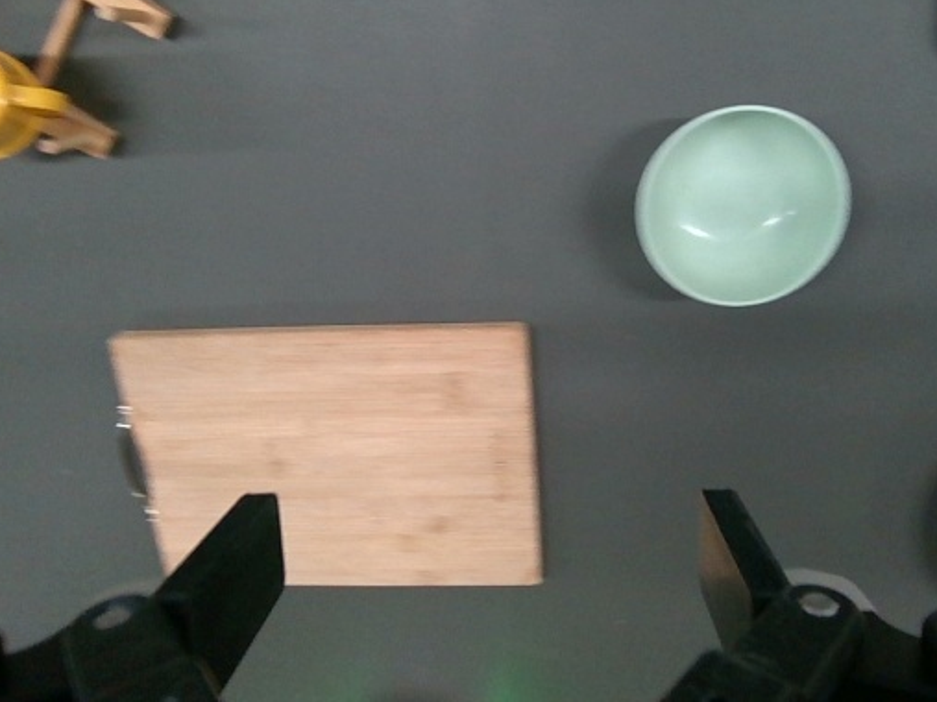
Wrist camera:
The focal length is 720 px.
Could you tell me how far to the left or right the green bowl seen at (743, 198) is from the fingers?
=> right 15.7 cm
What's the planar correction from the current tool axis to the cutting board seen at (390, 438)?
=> left 11.0 cm, down 11.4 cm
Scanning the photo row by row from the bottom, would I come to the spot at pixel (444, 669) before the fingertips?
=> yes
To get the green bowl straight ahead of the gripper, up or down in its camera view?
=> up
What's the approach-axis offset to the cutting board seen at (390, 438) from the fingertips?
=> 40.8 cm
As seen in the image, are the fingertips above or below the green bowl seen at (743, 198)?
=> below
